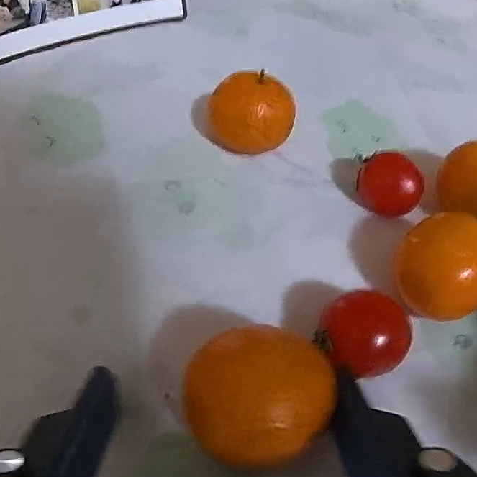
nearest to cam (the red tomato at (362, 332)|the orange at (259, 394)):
orange
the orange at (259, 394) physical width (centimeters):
3.6
